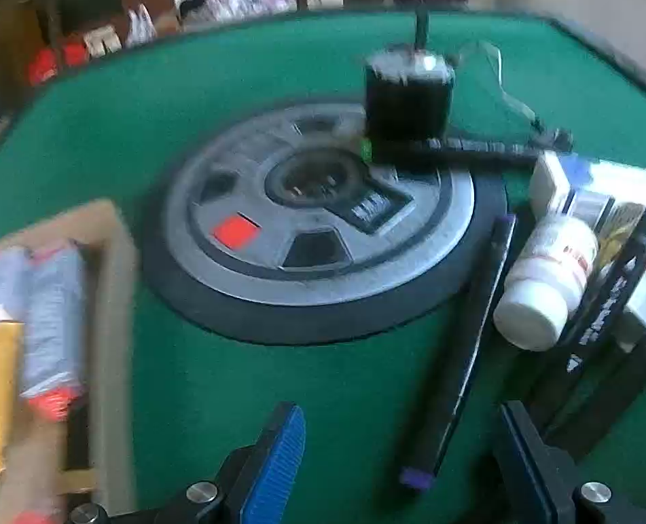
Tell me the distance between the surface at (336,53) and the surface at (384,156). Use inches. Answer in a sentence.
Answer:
A straight line from the surface at (336,53) to the surface at (384,156) would be 8.3 in long.
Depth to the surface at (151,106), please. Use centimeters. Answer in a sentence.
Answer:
The distance between the lens and the surface at (151,106) is 35.0 cm.
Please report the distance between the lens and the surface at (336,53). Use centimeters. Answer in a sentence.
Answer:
The surface at (336,53) has a depth from the camera of 38.3 cm.
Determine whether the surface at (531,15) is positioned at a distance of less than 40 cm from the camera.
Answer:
no
